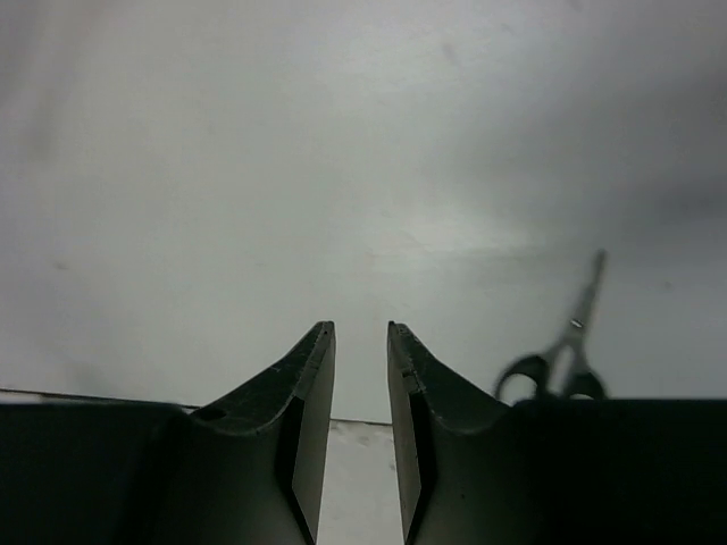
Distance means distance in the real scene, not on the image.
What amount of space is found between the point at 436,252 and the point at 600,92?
105 mm

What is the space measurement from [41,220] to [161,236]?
13.7 centimetres

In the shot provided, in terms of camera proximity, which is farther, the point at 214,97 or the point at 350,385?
the point at 350,385

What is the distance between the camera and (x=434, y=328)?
0.859ft

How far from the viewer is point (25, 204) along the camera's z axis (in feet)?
1.23

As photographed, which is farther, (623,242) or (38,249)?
(38,249)

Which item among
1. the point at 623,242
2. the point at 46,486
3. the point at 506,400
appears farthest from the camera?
the point at 506,400

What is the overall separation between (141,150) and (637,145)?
29.1cm

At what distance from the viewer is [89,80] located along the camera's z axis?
298mm

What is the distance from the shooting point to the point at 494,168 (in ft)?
0.71

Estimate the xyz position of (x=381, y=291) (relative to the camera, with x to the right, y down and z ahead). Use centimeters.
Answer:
(1.3, 1.2, 26.7)

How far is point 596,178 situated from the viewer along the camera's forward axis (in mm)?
200

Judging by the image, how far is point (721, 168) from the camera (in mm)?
181

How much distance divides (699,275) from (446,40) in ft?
0.51

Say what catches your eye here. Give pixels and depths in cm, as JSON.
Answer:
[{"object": "small black-handled scissors", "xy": [565, 361], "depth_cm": 23.7}]

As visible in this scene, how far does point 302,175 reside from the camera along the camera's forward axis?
0.851ft

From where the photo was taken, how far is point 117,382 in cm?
41.8

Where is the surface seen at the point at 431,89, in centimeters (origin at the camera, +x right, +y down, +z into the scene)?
(3.4, -8.7, 21.4)
